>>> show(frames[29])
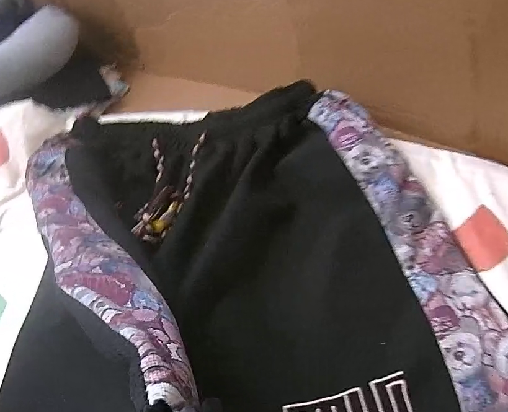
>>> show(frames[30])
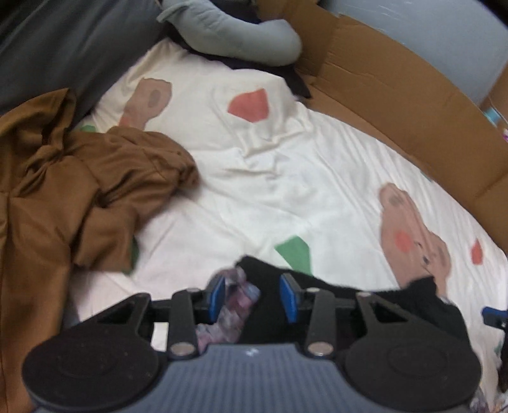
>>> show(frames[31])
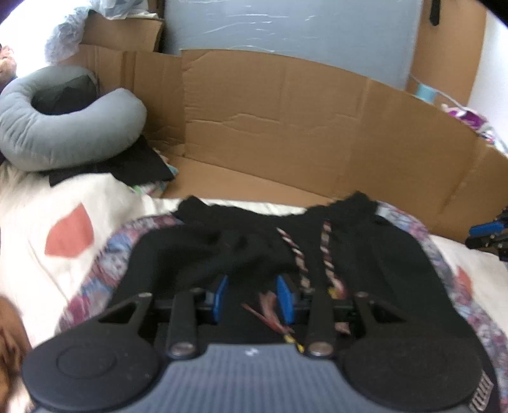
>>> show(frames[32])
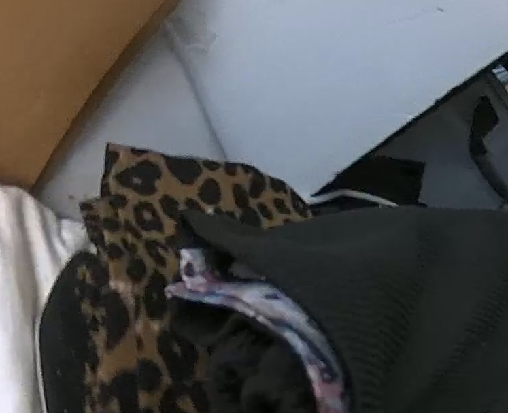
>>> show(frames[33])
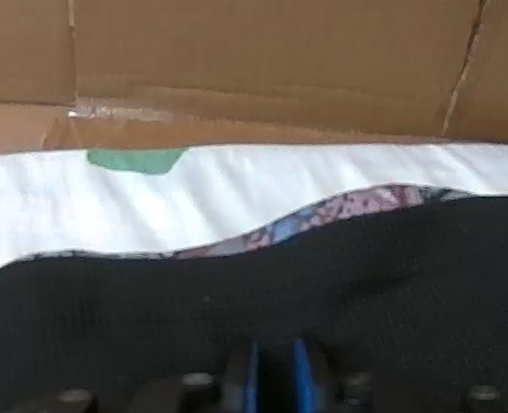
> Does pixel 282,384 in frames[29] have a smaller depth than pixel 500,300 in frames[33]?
No.
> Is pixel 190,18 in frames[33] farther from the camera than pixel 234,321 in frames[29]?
No.
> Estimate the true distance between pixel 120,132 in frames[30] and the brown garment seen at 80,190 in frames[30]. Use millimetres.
121
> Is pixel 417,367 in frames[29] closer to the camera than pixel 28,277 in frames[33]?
No.
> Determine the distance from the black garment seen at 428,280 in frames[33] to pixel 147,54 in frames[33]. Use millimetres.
191
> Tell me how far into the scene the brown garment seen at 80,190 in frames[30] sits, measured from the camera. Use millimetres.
211
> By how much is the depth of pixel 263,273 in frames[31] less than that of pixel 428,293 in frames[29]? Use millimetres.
85
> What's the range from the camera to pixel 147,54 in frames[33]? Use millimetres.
285
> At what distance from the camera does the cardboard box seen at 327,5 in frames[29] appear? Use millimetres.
437
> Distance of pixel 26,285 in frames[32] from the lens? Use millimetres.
260
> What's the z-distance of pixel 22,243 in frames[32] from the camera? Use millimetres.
276
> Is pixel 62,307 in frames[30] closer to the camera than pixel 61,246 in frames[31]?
Yes.
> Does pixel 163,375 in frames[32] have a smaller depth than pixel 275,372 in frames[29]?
Yes.
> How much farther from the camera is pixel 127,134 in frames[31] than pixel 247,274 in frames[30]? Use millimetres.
58
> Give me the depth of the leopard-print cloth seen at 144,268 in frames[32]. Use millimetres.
237
